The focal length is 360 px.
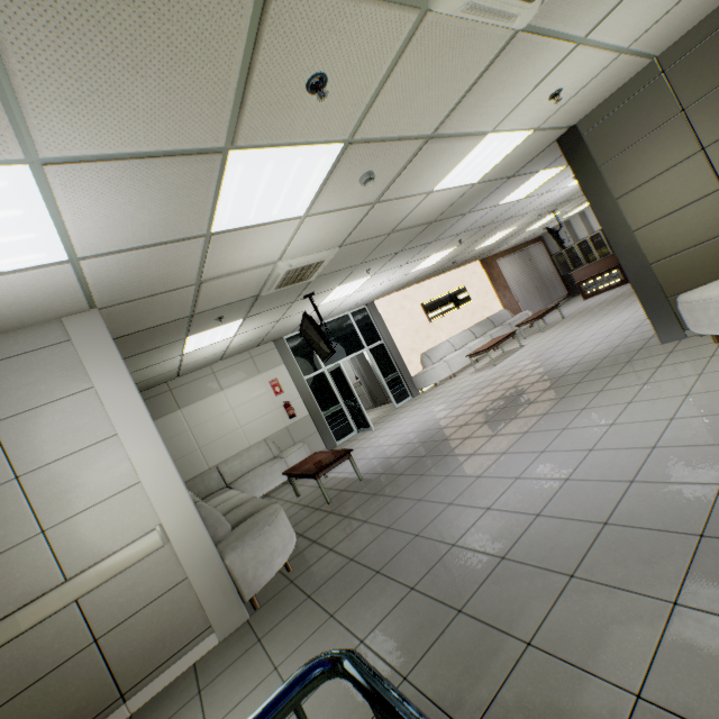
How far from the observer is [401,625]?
239 cm

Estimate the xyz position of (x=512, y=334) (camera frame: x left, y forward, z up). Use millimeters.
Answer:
(-4486, 10516, 739)

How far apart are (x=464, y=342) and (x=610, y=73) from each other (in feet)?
29.5

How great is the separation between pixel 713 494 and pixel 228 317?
5.72 metres

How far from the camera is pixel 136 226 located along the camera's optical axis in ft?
8.53

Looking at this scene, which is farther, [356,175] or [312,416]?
[312,416]

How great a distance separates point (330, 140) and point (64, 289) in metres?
2.44

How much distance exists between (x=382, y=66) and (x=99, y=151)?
174 cm

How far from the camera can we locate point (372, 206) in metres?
4.32

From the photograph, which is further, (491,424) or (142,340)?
(491,424)

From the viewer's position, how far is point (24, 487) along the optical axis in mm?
2930

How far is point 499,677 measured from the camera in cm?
175

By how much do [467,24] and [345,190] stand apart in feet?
5.28

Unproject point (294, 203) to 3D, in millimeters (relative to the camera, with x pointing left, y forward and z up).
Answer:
(605, 3369, 1458)

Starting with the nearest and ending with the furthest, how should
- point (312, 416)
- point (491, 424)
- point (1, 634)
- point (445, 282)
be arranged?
1. point (1, 634)
2. point (491, 424)
3. point (312, 416)
4. point (445, 282)

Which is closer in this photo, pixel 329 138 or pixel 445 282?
pixel 329 138

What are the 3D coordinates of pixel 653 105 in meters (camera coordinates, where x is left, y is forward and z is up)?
(-3.52, 4.30, 3.05)

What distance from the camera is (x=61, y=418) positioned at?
10.3 ft

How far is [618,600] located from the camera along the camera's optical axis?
72.3 inches

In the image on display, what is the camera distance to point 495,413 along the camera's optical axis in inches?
225

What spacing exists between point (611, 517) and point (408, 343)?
9455mm

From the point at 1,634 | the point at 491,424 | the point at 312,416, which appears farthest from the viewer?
the point at 312,416

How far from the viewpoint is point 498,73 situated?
2947mm
